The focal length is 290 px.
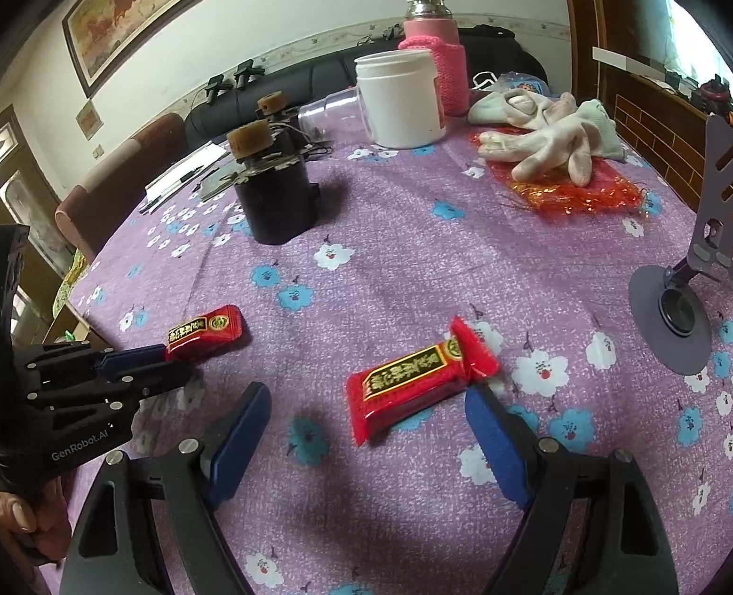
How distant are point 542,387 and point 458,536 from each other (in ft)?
0.245

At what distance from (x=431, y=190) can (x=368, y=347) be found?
12.3 cm

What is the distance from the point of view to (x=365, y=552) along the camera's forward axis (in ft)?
0.275

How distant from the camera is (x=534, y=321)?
0.123m

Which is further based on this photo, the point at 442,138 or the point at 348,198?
the point at 442,138

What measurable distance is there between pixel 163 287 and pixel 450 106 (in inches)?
14.99

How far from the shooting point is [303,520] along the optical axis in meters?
0.097

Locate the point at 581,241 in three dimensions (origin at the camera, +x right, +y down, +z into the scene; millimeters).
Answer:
(140, -38, 148)

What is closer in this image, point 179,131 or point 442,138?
point 442,138

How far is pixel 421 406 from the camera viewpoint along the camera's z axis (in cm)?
11.4

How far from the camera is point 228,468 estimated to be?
69 millimetres

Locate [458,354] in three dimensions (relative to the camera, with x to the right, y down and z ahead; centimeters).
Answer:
(3.9, 2.4, 11.6)

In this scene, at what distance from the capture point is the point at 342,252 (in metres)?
0.189

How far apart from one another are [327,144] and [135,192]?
4.661 feet

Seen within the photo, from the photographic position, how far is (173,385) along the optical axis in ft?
0.461

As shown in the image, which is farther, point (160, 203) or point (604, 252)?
point (160, 203)

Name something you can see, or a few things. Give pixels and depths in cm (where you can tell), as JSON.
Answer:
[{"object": "grey phone stand", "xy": [686, 296]}, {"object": "pink-sleeved flask", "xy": [434, 51]}, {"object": "white jar", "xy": [401, 98], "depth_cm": 23.2}]

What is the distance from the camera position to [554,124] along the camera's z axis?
17.5cm
